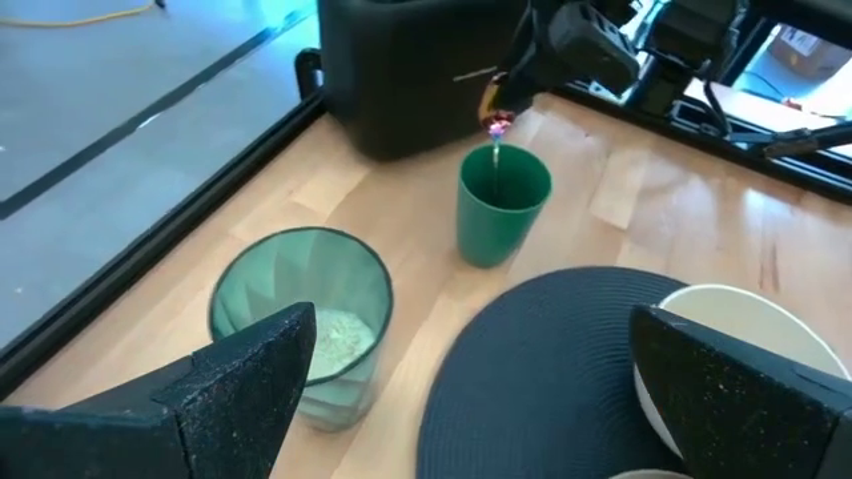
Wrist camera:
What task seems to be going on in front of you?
A thin shiny item seems to be being put into or taken out of a green cup while a table is being set or cleared.

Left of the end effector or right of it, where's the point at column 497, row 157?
right

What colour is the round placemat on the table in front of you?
The round placemat is very dark, close to black.

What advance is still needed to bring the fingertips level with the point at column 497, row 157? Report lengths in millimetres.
291 millimeters

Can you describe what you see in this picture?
I see a wooden table with a see-through green tumbler, a smaller solid green cup with a thin shiny item at its opening, a dark round placemat and a pale bowl, with my gripper's dark fingers in front and other black equipment behind.

